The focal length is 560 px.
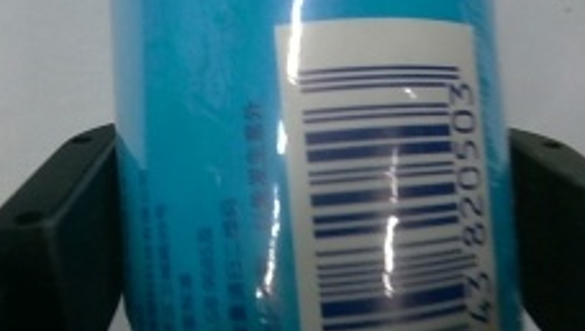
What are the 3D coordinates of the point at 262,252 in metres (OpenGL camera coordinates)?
(-0.004, -0.011, -0.067)

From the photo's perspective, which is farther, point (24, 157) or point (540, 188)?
point (24, 157)

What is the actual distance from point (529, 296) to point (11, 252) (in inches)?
3.06

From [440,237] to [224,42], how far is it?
36 mm

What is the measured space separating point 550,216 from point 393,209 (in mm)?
33

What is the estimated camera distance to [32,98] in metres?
0.117

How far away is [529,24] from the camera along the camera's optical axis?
12.1 centimetres

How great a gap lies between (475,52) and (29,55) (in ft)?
0.301

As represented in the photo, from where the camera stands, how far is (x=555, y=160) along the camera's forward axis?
8.7 centimetres

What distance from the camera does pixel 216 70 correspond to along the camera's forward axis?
0.068m

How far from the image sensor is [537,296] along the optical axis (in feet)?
0.291

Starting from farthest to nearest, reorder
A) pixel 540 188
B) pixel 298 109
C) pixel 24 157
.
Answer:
pixel 24 157 > pixel 540 188 > pixel 298 109

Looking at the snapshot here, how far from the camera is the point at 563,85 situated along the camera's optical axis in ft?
0.394

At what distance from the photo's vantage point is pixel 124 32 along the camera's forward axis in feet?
0.252

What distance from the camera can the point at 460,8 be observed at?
0.236 ft

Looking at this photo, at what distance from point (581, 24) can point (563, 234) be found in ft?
0.197

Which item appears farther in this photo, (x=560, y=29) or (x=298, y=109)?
(x=560, y=29)

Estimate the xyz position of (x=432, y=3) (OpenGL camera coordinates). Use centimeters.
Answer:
(1.7, 2.0, -7.0)

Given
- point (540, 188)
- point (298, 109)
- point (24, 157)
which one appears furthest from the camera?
point (24, 157)

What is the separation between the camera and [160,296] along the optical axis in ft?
0.240

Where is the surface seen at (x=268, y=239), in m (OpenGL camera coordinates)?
(-0.003, -0.009, -0.067)

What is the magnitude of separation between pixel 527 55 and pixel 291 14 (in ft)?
0.241
